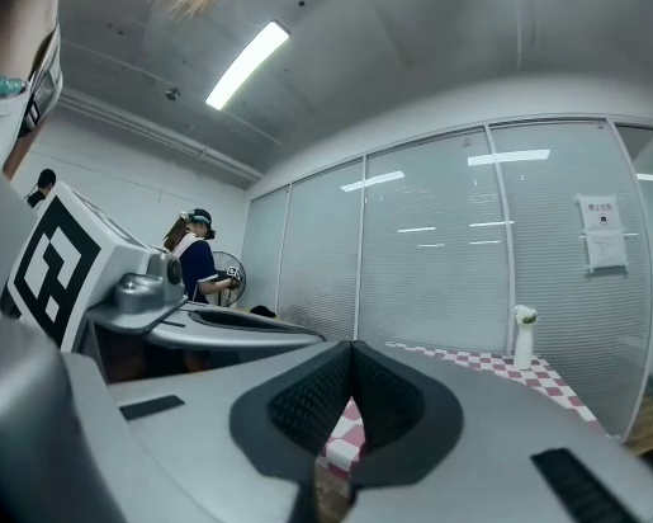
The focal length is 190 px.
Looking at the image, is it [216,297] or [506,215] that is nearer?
[506,215]

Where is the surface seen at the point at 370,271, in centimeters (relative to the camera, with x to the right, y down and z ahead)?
(34.8, 7.7, 147.9)

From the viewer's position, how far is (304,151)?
7.454ft

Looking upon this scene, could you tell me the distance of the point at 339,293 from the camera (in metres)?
1.65

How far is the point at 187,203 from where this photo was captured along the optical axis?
248.5 cm

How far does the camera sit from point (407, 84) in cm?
139.6

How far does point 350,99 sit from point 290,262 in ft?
6.86

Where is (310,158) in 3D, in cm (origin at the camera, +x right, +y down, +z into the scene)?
(-23.0, -126.2, 217.6)

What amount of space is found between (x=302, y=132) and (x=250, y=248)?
1.82 meters

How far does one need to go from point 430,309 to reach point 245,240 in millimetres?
2744

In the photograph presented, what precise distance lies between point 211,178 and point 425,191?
3.08 metres

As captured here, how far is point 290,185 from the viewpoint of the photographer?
2.33 metres

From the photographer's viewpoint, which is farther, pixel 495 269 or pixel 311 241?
pixel 311 241

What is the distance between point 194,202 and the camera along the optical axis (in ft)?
8.39

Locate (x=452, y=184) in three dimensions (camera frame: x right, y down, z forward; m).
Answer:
(0.883, -0.547, 1.115)

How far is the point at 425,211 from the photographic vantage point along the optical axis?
1238mm

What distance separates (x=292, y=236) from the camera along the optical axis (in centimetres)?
216.9

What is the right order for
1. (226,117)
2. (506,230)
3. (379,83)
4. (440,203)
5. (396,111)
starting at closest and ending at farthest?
(506,230)
(440,203)
(396,111)
(379,83)
(226,117)

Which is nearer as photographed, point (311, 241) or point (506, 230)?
point (506, 230)

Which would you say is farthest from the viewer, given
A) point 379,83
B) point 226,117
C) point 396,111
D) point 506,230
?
point 226,117

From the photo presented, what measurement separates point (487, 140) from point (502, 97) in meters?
0.49

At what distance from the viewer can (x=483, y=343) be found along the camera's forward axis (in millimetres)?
890

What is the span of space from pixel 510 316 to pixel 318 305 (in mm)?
1503
